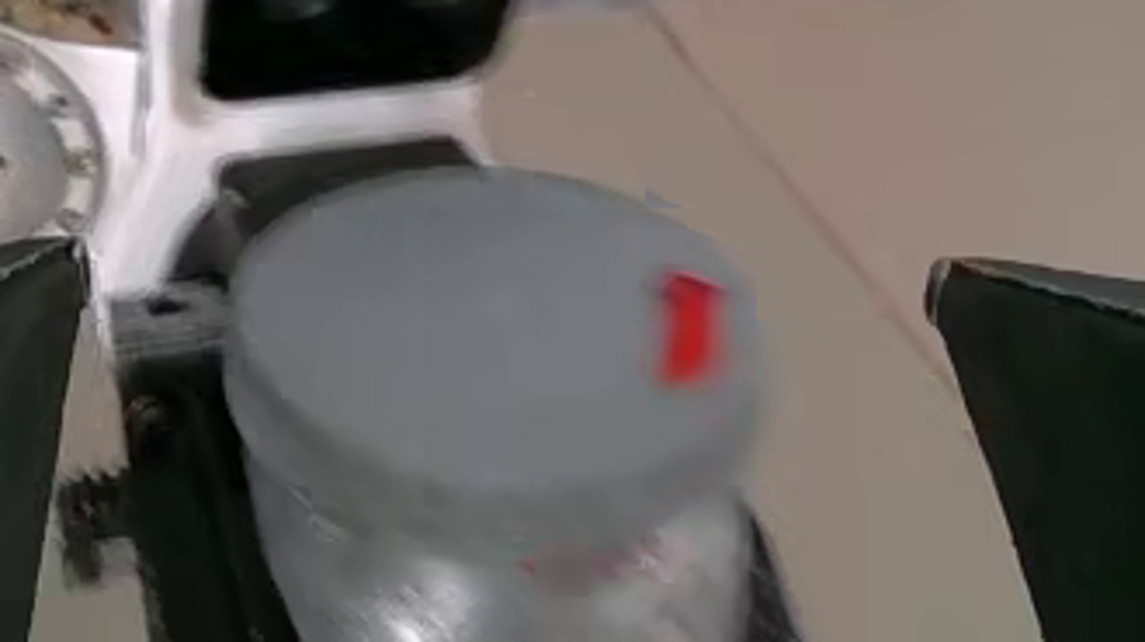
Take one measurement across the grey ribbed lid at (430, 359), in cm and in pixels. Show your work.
True size: about 4.3 cm
Edges: (227, 359), (758, 359)
Size in pixels = 758 - 227 = 531 px
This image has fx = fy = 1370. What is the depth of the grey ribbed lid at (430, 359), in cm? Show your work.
Distance from the camera = focal length * true size / size in pixels = 1370 * 4.3 / 531 = 11.1 cm
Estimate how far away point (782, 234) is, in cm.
54.1
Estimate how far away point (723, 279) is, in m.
0.120
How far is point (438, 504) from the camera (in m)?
0.098
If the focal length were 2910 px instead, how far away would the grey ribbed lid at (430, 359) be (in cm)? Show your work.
Distance from the camera = focal length * true size / size in pixels = 2910 * 4.3 / 531 = 23.6 cm
